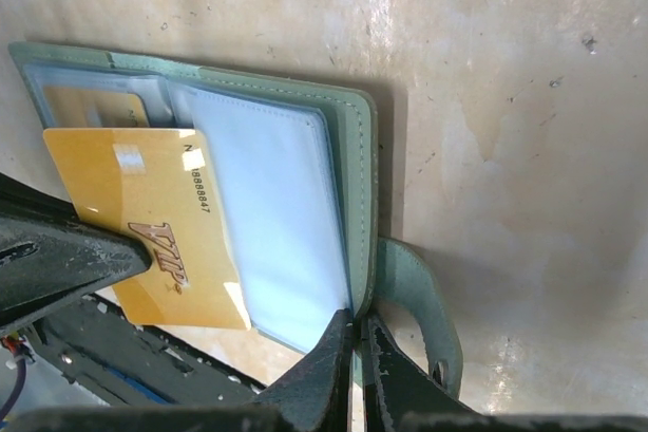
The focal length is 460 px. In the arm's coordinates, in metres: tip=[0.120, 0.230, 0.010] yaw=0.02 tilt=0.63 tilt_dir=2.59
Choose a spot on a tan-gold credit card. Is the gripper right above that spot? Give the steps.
Tan-gold credit card: at (84, 108)
Spot straight below the gripper: (362, 315)
Gap right in the image ≈ -0.103 m
Gap up in the image ≈ 0.056 m
Image right, in the arm's axes = (cos(yaw), sin(yaw)) = (cos(0.02), sin(0.02)) = (1.000, 0.020)
Image up, in the arm's axes = (-sin(yaw), cos(yaw)) = (-0.020, 1.000)
Move = gap right × image right + gap up × image up = -0.103 × (1.000, 0.020) + 0.056 × (-0.020, 1.000) = (-0.104, 0.054) m
Goal = tip + move = (0.120, 0.230) + (-0.104, 0.054) = (0.016, 0.284) m
Length of the move = √((-0.104)² + 0.054²) = 0.117 m
Lined up (within 0.02 m)? 0.117 ≥ 0.02, so no
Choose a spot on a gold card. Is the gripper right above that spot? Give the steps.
Gold card: at (137, 171)
Spot straight below the gripper: (362, 315)
Gap right in the image ≈ -0.075 m
Gap up in the image ≈ 0.041 m
Image right, in the arm's axes = (cos(yaw), sin(yaw)) = (cos(0.02), sin(0.02)) = (1.000, 0.020)
Image up, in the arm's axes = (-sin(yaw), cos(yaw)) = (-0.020, 1.000)
Move = gap right × image right + gap up × image up = -0.075 × (1.000, 0.020) + 0.041 × (-0.020, 1.000) = (-0.076, 0.040) m
Goal = tip + move = (0.120, 0.230) + (-0.076, 0.040) = (0.044, 0.270) m
Length of the move = √((-0.076)² + 0.040²) = 0.086 m
Lined up (within 0.02 m)? 0.086 ≥ 0.02, so no
